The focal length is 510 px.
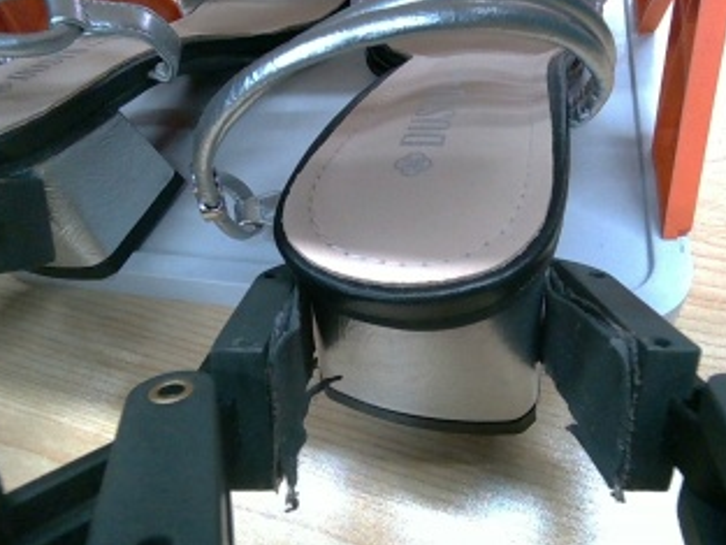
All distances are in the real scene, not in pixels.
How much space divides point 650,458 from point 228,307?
128 mm

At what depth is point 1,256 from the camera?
133 millimetres

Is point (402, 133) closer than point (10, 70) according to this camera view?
Yes

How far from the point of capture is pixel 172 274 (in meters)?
0.165

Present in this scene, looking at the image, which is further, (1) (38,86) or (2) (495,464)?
(1) (38,86)

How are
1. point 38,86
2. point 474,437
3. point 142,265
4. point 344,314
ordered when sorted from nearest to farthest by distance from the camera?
point 344,314 → point 474,437 → point 38,86 → point 142,265

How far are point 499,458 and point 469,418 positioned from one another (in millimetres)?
32

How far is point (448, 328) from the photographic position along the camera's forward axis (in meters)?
0.078

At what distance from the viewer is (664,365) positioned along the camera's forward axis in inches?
2.53

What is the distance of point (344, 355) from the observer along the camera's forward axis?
0.090 meters

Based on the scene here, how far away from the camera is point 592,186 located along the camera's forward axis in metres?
0.152

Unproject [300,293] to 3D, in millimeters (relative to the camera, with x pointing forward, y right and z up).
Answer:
(87, -11, -4)

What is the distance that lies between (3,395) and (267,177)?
0.109 metres

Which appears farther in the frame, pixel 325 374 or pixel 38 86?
pixel 38 86

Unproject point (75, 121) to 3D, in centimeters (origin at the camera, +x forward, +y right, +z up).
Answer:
(14.7, -8.2, 4.3)

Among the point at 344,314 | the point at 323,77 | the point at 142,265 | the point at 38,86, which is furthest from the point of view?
the point at 323,77

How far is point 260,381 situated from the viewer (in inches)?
2.75

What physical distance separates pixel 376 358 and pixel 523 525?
0.057 meters

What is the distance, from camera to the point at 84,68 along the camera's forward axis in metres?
0.156

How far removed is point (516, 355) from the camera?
87 mm

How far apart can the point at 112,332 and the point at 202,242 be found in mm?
41

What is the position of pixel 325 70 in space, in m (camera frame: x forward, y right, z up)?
(0.225, -0.016, 0.090)

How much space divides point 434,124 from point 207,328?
0.324 ft
